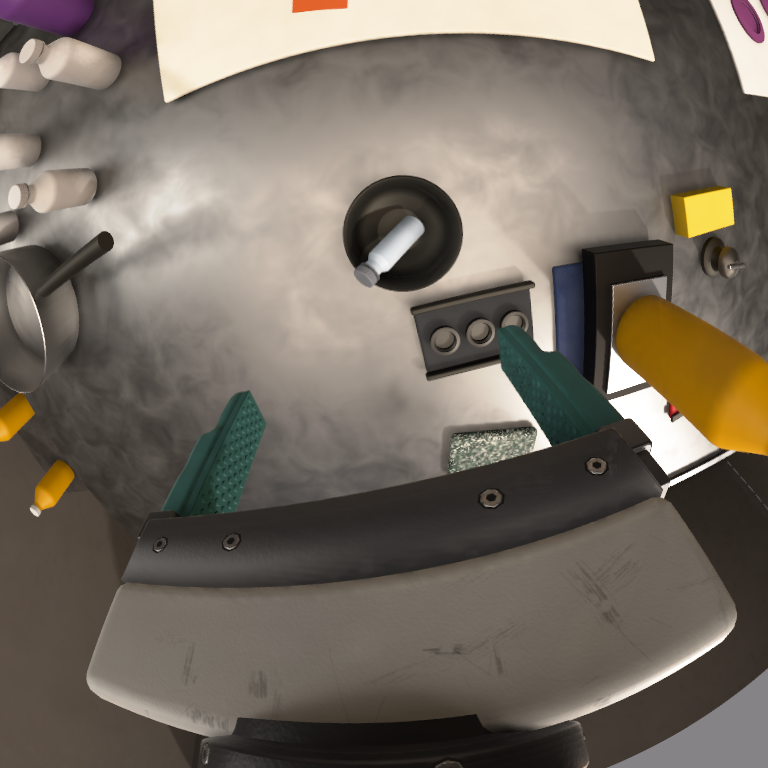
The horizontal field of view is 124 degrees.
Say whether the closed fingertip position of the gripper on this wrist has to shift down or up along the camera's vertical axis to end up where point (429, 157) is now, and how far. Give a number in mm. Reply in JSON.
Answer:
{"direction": "up", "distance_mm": 244}

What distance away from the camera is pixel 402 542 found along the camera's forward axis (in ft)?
0.178

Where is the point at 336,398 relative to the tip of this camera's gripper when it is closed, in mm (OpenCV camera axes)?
(-60, 22, 325)

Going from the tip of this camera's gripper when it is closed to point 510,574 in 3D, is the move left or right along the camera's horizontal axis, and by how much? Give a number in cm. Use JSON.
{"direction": "right", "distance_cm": 2.2}

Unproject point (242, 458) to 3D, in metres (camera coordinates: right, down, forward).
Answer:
(-0.055, 0.029, 0.130)

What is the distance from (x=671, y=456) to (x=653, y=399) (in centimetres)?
21.6

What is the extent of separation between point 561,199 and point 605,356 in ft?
0.693

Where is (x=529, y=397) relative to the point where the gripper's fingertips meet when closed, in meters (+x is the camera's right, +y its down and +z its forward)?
(0.056, 0.007, -0.033)

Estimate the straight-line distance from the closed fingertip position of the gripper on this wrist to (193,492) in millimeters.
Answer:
86

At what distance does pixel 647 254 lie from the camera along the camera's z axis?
340mm

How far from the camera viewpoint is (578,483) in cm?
5.4

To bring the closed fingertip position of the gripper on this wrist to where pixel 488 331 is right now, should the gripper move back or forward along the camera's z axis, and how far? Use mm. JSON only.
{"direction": "forward", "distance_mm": 270}

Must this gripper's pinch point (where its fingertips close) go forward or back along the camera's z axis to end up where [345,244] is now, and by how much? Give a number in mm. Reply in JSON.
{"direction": "forward", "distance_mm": 177}

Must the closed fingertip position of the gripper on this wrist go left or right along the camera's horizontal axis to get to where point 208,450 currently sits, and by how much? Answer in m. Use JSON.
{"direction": "left", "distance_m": 0.059}

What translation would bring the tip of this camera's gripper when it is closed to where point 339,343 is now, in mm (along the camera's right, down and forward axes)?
(-51, -48, 285)

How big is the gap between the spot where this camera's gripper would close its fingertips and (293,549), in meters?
0.101

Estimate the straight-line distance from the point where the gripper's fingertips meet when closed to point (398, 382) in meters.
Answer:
0.318

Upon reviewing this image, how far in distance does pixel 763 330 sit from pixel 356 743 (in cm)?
93.3

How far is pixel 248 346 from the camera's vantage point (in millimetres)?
433

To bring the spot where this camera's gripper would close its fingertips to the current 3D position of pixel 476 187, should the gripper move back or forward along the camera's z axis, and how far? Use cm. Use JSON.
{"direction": "forward", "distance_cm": 19.6}
